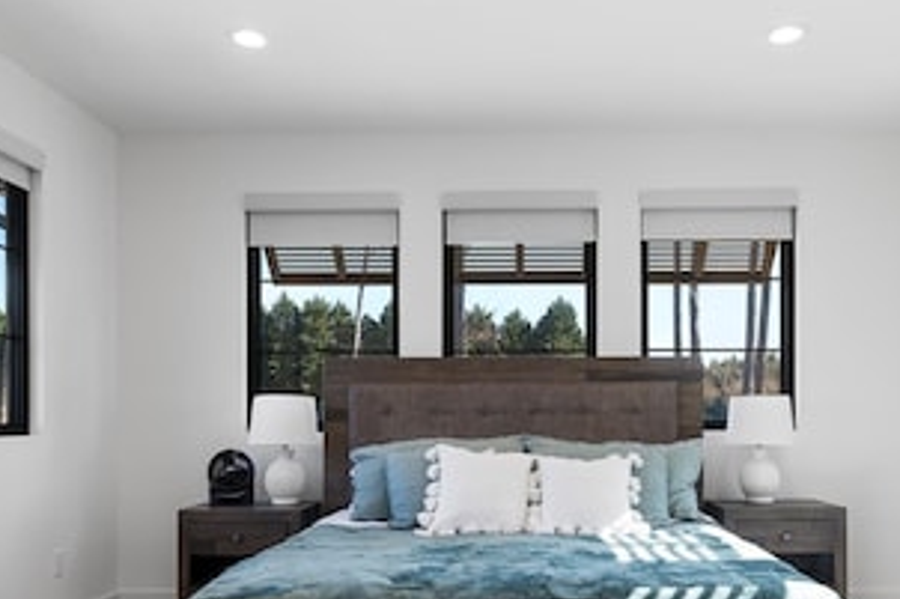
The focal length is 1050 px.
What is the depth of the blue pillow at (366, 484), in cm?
417.6
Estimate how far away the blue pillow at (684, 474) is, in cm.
430.3
